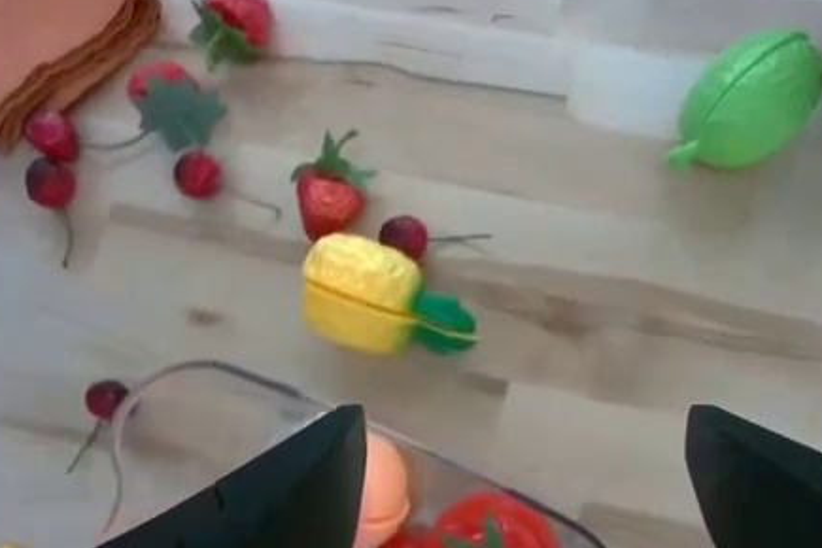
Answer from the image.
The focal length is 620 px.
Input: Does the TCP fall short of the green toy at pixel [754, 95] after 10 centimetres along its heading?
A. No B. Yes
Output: B
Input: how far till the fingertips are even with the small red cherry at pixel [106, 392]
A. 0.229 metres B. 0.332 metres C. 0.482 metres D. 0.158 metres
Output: D
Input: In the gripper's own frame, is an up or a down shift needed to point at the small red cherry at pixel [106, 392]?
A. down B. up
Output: A
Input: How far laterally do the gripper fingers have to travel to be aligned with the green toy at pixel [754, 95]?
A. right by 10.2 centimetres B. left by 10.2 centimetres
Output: A
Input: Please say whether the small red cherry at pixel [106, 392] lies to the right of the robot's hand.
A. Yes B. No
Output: B
